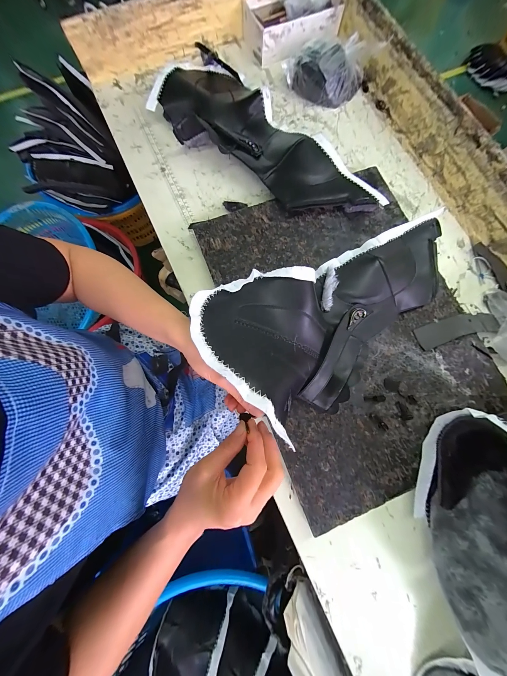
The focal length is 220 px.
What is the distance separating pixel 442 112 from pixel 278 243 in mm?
370

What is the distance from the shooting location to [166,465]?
1.275ft

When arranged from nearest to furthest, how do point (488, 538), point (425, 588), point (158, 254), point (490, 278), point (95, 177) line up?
point (488, 538), point (425, 588), point (490, 278), point (158, 254), point (95, 177)

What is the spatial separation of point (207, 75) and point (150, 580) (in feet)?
2.842

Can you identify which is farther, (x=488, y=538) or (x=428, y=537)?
(x=428, y=537)

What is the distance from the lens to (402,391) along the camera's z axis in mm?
331

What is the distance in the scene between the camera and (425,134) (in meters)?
0.425

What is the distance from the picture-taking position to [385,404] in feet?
1.074

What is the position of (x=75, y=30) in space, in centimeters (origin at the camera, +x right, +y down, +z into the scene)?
(-32.3, -56.0, 40.6)

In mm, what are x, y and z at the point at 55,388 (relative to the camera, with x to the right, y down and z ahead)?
(-168, 43, 189)

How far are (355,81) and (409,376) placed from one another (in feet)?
1.955

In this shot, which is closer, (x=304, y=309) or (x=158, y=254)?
(x=304, y=309)

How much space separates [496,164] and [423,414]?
0.418m

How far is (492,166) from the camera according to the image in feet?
1.195

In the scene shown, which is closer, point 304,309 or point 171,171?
point 304,309

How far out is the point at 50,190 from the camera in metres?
0.877

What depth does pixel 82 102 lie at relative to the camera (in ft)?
2.882

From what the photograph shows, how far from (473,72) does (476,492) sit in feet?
8.429

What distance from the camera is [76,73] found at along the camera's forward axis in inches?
32.40

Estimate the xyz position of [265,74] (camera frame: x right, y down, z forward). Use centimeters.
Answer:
(2.7, -57.7, 48.9)

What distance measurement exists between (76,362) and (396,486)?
16.48 inches

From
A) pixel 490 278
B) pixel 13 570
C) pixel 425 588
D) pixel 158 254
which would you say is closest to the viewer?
pixel 13 570

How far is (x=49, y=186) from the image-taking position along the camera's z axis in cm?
85.5
